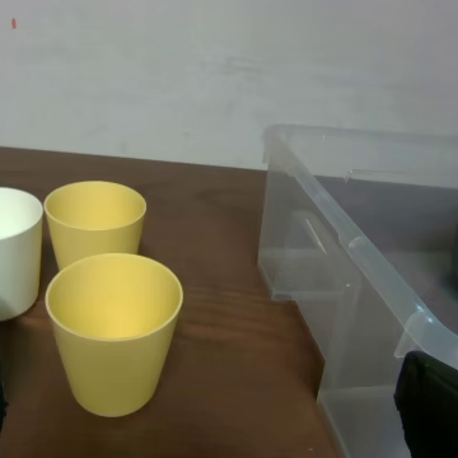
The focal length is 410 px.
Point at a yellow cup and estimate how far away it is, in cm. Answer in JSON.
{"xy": [115, 294], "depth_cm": 27.3}
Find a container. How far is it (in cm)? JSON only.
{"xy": [369, 190], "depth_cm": 40.8}
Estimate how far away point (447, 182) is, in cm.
41.0
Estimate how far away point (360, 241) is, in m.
0.219
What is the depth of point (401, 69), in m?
0.541
